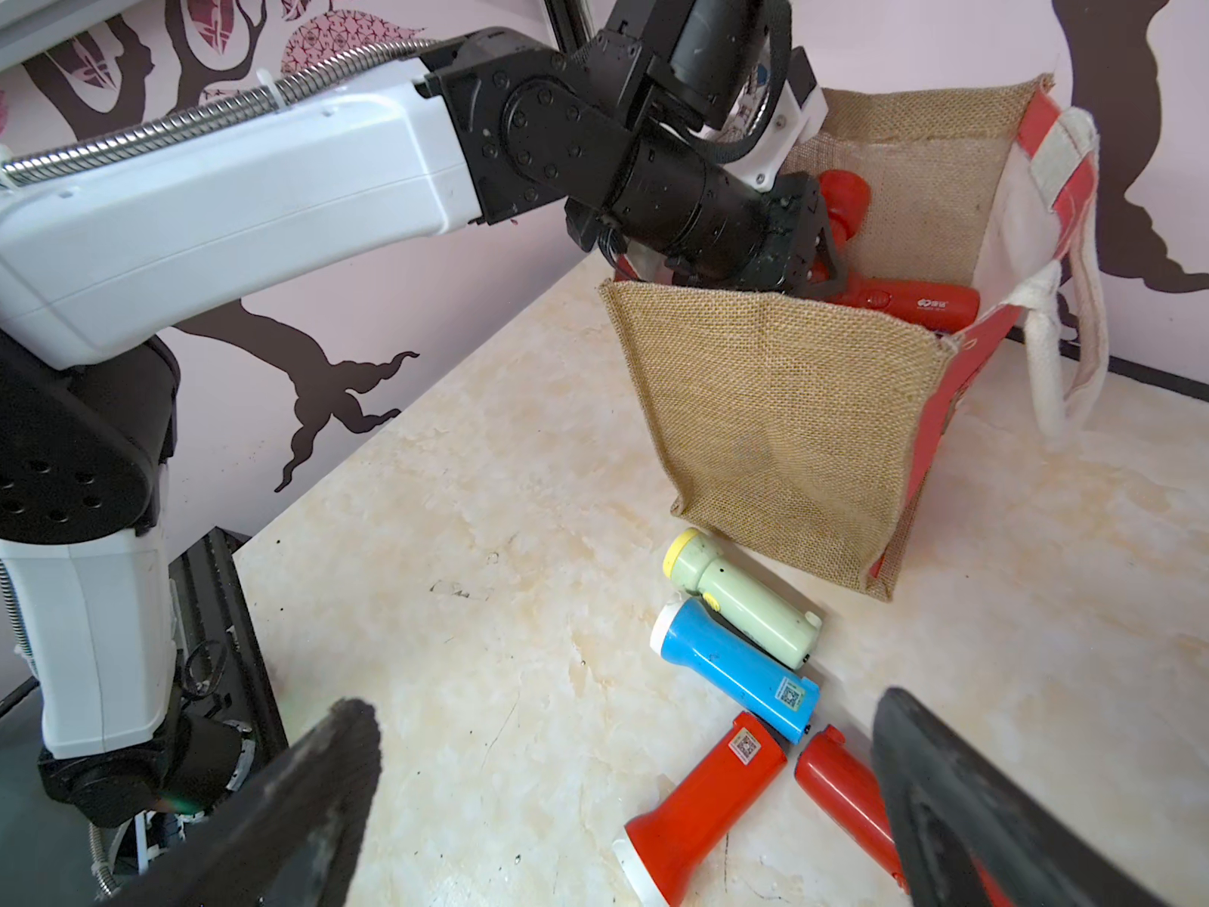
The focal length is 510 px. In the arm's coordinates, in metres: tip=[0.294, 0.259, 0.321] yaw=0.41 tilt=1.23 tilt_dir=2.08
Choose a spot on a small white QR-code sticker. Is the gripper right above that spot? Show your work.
Small white QR-code sticker: at (746, 744)
Going straight down, the gripper lands at: (757, 883)
Offset right in the picture ≈ 0.006 m, after correcting for the viewing angle (in raw pixels, the point is left of the landing spot)
Offset up in the picture ≈ 0.063 m
Picture right, in the arm's axes = (cos(yaw), sin(yaw)) = (cos(0.41), sin(0.41)) = (0.917, 0.399)
Picture up, in the arm's axes = (-sin(yaw), cos(yaw)) = (-0.399, 0.917)
Move = offset right * picture right + offset up * picture up = 0.006 * (0.917, 0.399) + 0.063 * (-0.399, 0.917) = (-0.020, 0.060) m
Goal = tip + move = (0.294, 0.259) + (-0.020, 0.060) = (0.274, 0.319) m
Length of the move = sqrt((-0.020)^2 + 0.060^2) = 0.063 m
Lined up (within 0.02 m)? 0.063 >= 0.02, so no
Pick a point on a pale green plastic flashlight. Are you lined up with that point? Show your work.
Pale green plastic flashlight: at (696, 568)
Going straight down, the gripper lands at: (757, 883)
Offset right in the picture ≈ -0.014 m
Offset up in the picture ≈ 0.175 m
Picture right, in the arm's axes = (cos(yaw), sin(yaw)) = (cos(0.41), sin(0.41)) = (0.917, 0.399)
Picture up, in the arm's axes = (-sin(yaw), cos(yaw)) = (-0.399, 0.917)
Move = offset right * picture right + offset up * picture up = -0.014 * (0.917, 0.399) + 0.175 * (-0.399, 0.917) = (-0.083, 0.155) m
Goal = tip + move = (0.294, 0.259) + (-0.083, 0.155) = (0.211, 0.414) m
Length of the move = sqrt((-0.083)^2 + 0.155^2) = 0.176 m
Lined up (within 0.02 m)? 0.176 >= 0.02, so no
